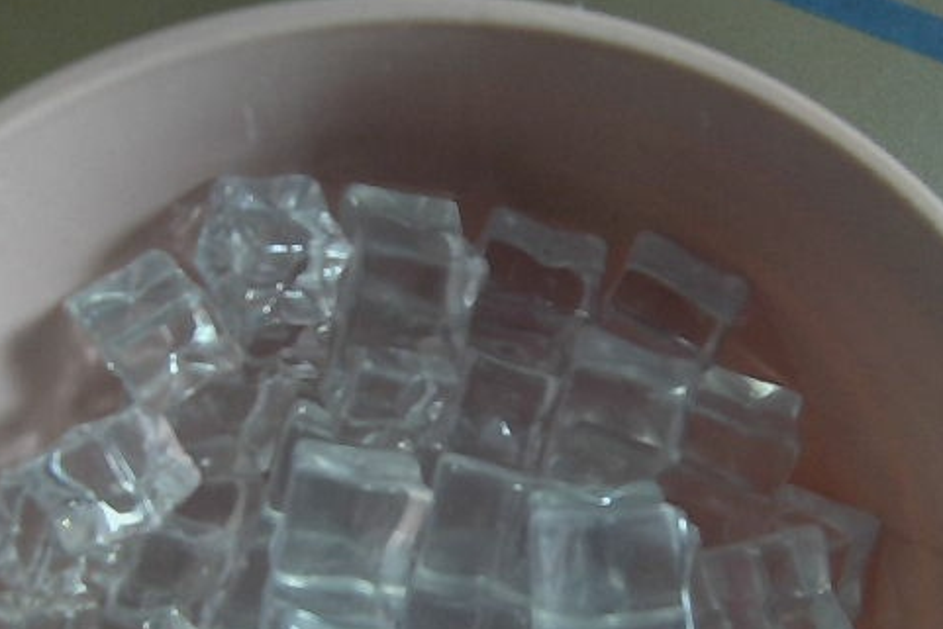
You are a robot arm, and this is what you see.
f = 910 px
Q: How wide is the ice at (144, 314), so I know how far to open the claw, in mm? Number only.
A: 19
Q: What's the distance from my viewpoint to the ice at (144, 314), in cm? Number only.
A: 15.0
